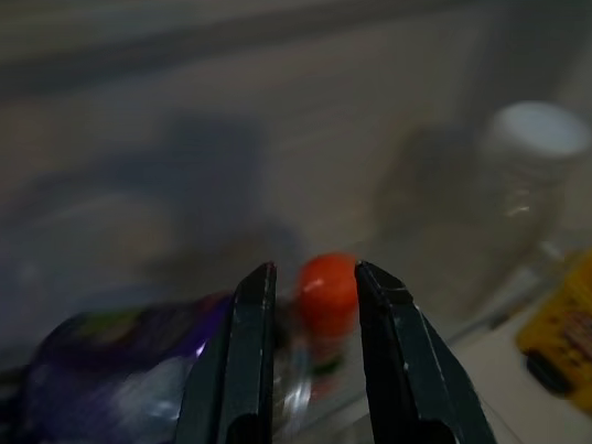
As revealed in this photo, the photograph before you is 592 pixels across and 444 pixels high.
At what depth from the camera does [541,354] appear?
2.885ft

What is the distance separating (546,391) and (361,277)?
0.93 meters

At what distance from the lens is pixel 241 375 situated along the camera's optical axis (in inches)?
2.83

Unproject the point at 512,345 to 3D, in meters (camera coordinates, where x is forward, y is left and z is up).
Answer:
(0.879, -0.427, -0.245)

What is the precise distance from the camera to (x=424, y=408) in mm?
68

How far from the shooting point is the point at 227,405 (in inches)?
2.67

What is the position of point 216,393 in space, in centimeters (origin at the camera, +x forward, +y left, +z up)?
(7.0, 1.3, -2.8)

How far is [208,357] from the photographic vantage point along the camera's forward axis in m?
0.08

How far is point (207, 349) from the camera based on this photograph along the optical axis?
0.08 metres

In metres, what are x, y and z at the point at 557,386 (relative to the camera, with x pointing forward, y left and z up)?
(0.855, -0.503, -0.317)

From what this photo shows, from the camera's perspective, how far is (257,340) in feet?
0.26

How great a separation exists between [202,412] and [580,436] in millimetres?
995

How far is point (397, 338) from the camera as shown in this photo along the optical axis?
0.08m

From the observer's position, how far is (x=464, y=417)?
6.7cm
